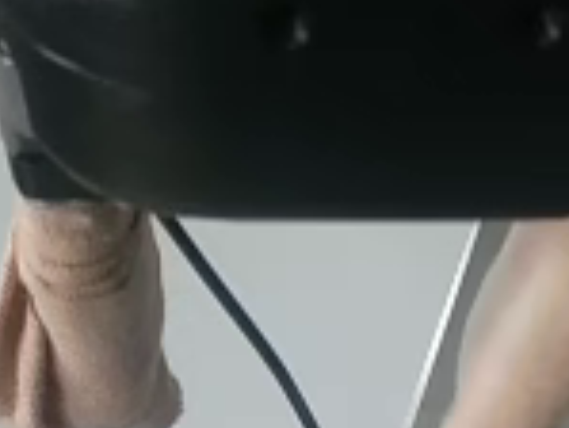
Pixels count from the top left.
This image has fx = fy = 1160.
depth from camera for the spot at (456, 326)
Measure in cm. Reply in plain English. The z-distance from the camera to the spot at (456, 326) is 33.9 centimetres.
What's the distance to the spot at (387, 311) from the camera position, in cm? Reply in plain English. In this image, the depth of the spot at (387, 311) is roughly 116.3 centimetres.
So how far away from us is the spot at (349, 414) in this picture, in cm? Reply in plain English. The camera is separated from the spot at (349, 414) by 110.5 centimetres.
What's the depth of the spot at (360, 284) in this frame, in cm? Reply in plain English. The estimated depth of the spot at (360, 284) from the camera is 118.3 centimetres.
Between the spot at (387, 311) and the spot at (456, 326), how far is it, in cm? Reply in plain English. Taking depth into account, the spot at (456, 326) and the spot at (387, 311) are 82.9 centimetres apart.
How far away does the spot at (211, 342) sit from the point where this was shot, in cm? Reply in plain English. The distance from the camera to the spot at (211, 342) is 115.7 centimetres.
